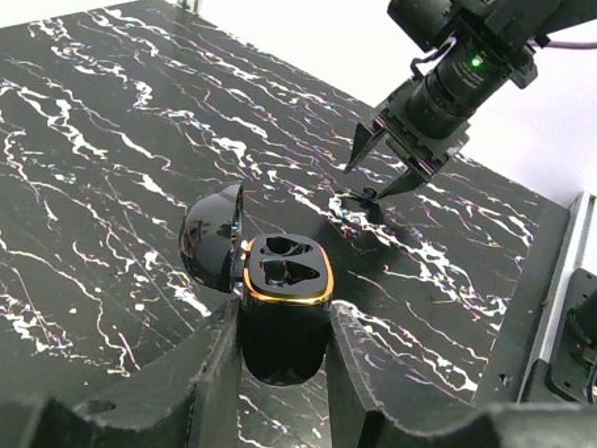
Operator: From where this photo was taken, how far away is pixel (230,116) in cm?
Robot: 65 cm
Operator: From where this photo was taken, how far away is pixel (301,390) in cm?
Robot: 38 cm
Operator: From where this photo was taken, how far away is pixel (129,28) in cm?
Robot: 76 cm
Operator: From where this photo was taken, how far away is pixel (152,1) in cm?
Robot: 85 cm
